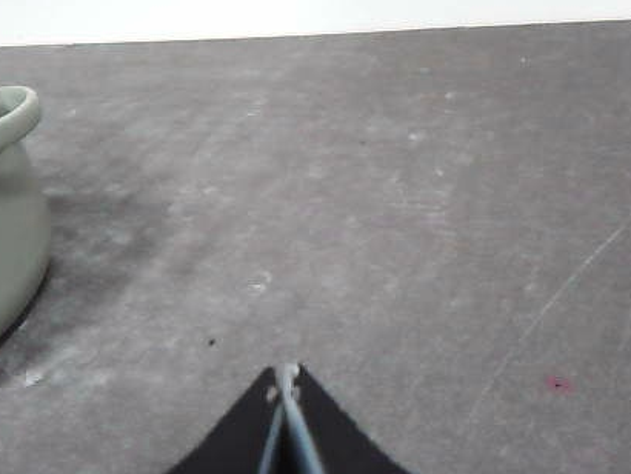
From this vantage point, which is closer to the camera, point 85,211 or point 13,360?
point 13,360

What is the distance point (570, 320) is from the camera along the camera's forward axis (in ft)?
1.072

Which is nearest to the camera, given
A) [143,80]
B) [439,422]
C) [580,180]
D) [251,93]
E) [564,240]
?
[439,422]

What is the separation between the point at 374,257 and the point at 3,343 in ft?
0.666

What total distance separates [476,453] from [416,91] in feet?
1.285

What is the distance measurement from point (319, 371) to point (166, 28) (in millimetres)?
628

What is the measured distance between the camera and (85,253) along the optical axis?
425 mm

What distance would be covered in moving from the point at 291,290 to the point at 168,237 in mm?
105

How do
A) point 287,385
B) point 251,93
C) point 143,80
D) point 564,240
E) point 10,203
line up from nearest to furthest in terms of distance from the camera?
point 287,385
point 10,203
point 564,240
point 251,93
point 143,80

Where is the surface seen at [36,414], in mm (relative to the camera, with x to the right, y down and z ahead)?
(-126, 80, 308)

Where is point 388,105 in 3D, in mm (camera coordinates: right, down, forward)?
(60, -109, 579)

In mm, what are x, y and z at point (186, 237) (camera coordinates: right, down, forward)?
(-80, 0, 430)

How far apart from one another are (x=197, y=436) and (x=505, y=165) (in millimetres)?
282

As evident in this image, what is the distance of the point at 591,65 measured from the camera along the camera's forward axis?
604mm

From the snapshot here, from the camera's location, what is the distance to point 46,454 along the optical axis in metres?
0.287

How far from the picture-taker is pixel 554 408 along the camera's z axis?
283mm

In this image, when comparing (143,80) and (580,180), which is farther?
(143,80)

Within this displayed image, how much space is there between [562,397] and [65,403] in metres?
0.217

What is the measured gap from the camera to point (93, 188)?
0.504 meters

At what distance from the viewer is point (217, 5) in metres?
0.799

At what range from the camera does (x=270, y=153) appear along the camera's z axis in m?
0.526

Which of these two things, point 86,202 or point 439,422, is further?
point 86,202

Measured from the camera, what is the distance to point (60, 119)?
63.6 centimetres
